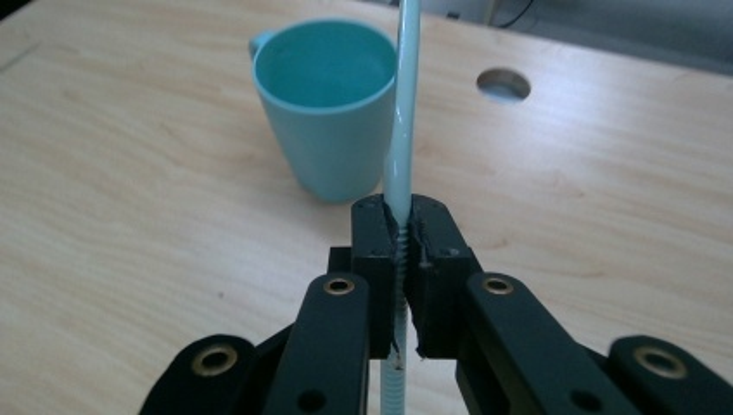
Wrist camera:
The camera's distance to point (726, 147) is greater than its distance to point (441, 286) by 9 in.
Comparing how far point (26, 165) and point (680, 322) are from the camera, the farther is point (26, 165).
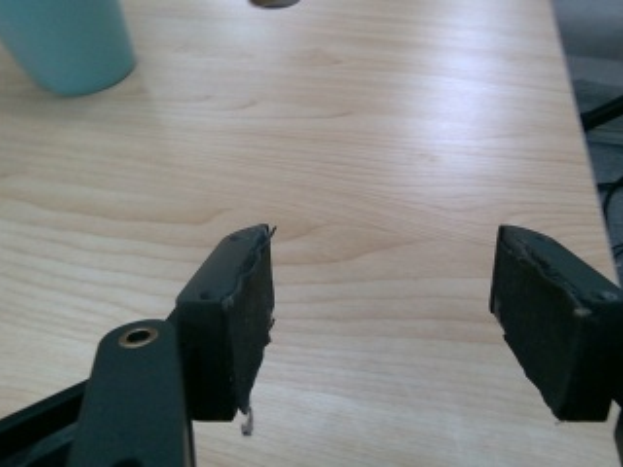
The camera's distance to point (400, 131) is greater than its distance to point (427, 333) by 3 in.
